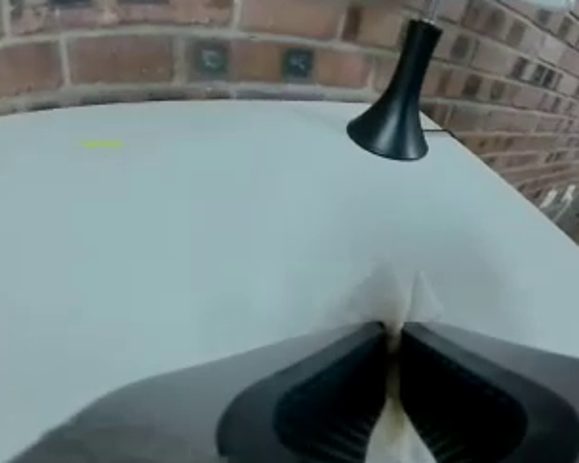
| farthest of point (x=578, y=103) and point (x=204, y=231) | Point (x=578, y=103) |
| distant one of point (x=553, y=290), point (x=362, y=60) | Point (x=362, y=60) |
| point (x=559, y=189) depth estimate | 0.868 metres |
